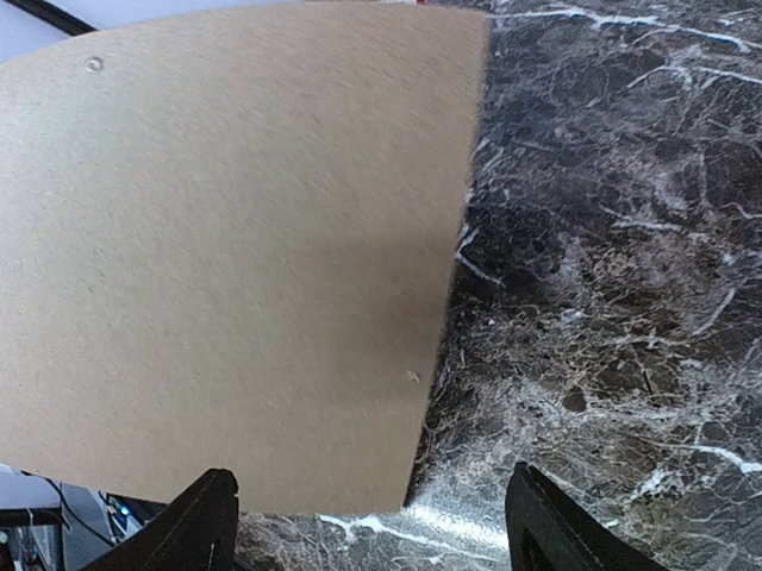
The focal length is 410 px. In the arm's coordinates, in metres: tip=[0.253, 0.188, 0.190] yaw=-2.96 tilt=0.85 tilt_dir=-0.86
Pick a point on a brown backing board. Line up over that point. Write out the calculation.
Brown backing board: at (231, 190)
Where the gripper would land: (512, 426)
Error right in the picture ≈ -0.047 m
Error up in the picture ≈ 0.091 m
Picture right, in the arm's axes = (cos(yaw), sin(yaw)) = (cos(-2.96), sin(-2.96)) = (-0.984, -0.181)
Picture up, in the arm's axes = (-sin(yaw), cos(yaw)) = (0.181, -0.984)
Move = error right * picture right + error up * picture up = -0.047 * (-0.984, -0.181) + 0.091 * (0.181, -0.984) = (0.063, -0.081) m
Goal = tip + move = (0.253, 0.188) + (0.063, -0.081) = (0.316, 0.107) m
Length of the move = sqrt(0.063^2 + (-0.081)^2) = 0.103 m
Already lined up (within 0.02 m)? 0.103 >= 0.02, so no
